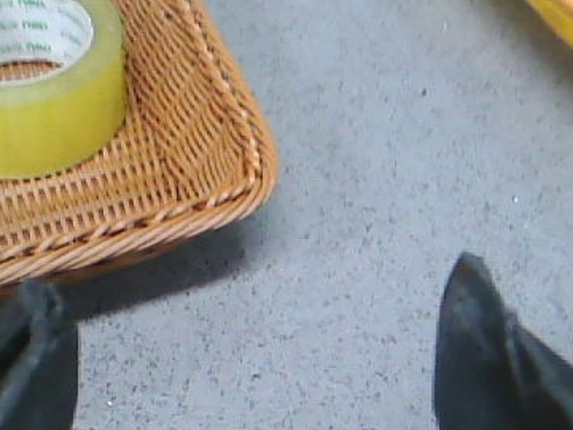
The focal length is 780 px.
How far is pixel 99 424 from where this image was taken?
1.086 ft

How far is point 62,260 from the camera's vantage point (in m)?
0.304

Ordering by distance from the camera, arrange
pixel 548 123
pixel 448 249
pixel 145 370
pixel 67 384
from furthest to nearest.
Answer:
pixel 548 123 → pixel 448 249 → pixel 145 370 → pixel 67 384

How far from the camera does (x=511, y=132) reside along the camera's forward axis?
46.2 centimetres

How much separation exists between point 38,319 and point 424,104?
403mm

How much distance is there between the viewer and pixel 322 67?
1.611ft

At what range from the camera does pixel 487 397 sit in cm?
9.7

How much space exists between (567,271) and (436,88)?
14.5cm

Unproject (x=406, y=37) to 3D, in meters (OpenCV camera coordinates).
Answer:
(0.080, -0.118, 0.516)

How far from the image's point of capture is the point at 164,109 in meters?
0.422

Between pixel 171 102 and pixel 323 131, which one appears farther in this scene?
pixel 323 131

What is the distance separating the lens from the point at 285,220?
408 mm

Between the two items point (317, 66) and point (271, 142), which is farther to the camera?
point (317, 66)

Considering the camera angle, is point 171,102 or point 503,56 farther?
point 503,56

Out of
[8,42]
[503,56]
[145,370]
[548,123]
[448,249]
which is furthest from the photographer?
[503,56]

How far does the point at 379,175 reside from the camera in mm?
433

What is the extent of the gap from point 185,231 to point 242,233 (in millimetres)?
83

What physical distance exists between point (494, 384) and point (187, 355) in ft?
0.889

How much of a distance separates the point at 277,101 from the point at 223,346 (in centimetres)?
17.0

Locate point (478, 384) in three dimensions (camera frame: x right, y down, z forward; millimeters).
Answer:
(24, 21, 100)

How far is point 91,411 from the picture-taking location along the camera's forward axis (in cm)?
33.4

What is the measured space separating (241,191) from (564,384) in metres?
0.254

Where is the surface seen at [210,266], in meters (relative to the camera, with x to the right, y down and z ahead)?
(-0.037, 0.025, 0.386)
